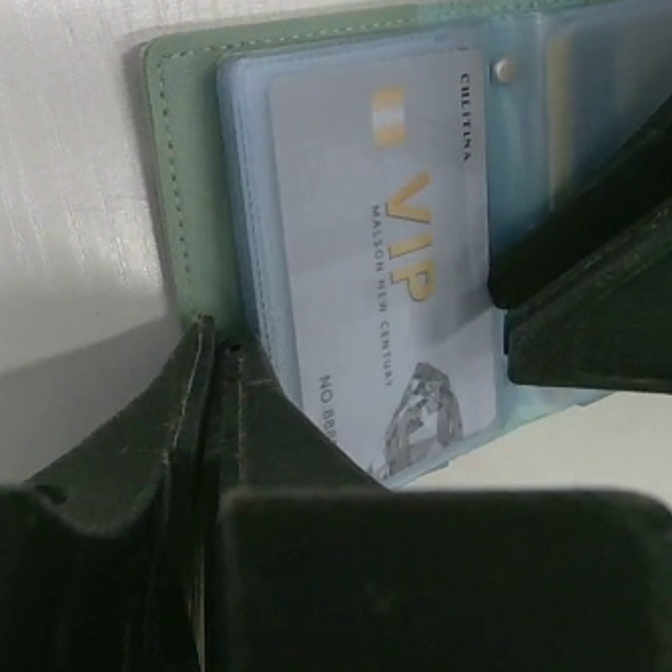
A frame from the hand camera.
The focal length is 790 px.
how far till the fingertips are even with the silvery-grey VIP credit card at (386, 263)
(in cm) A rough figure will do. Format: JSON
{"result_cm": 2}
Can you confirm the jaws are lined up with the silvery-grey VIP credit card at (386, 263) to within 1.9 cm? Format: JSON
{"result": false}
